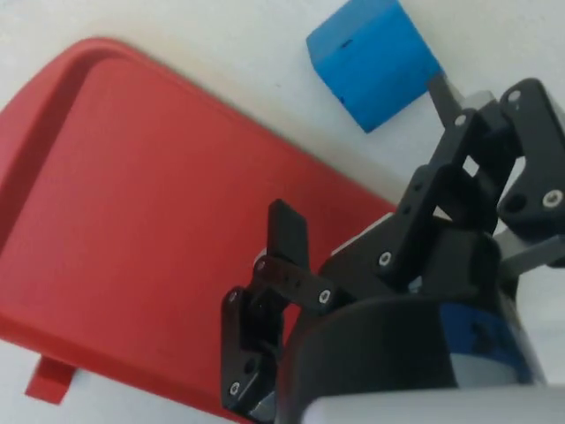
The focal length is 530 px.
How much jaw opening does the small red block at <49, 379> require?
2.9 centimeters
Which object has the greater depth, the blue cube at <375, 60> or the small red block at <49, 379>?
the small red block
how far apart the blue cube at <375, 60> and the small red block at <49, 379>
34.3 centimeters
